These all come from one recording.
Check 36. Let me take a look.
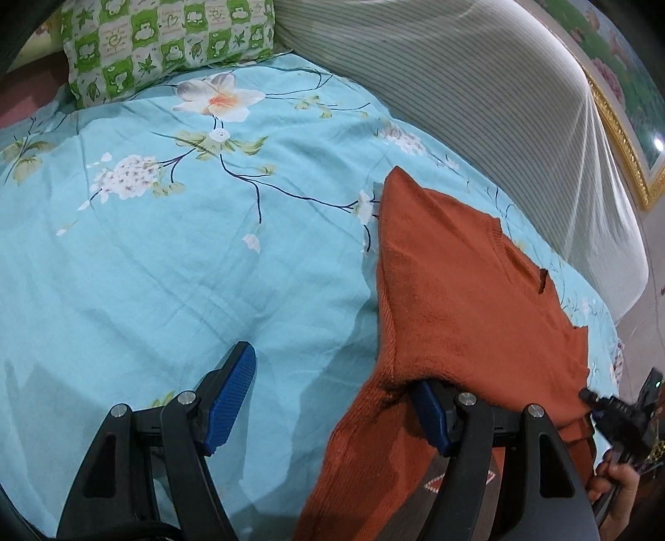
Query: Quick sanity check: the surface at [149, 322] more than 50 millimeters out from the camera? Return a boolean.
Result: True
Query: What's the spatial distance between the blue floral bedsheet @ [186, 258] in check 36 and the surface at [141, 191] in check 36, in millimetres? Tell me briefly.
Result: ~72 millimeters
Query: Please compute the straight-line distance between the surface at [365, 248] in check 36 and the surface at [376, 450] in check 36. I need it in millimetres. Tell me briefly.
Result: Roughly 141 millimeters.
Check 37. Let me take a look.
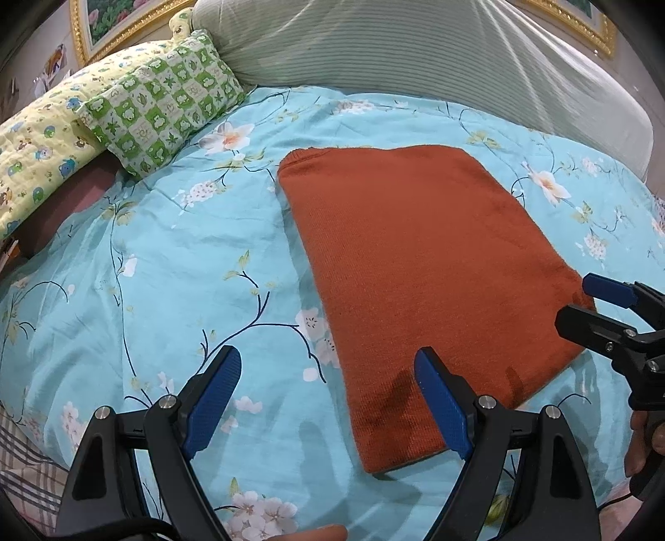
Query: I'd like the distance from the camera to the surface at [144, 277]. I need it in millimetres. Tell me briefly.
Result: Depth: 239 millimeters.
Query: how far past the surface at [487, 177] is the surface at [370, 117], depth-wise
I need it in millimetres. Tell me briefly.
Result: I'd say 171 millimeters.
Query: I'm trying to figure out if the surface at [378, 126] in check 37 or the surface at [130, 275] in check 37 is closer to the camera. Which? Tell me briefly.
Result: The surface at [130, 275] in check 37, it seems.
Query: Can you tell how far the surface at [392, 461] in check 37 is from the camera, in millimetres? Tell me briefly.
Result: Looks like 123 millimeters.
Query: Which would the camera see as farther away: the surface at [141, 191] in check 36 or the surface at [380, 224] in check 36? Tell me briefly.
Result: The surface at [380, 224] in check 36 is deeper.
